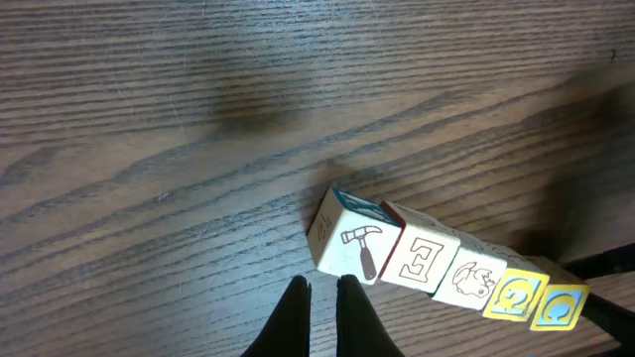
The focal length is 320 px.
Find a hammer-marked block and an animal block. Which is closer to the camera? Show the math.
Hammer-marked block: pixel (353, 232), depth ≈ 13.5 cm
Animal block: pixel (566, 296), depth ≈ 16.9 cm
Depths: 13.5 < 16.9
Answer: hammer-marked block
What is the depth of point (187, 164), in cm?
14.4
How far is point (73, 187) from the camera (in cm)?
13.8
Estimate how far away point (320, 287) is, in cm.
17.6
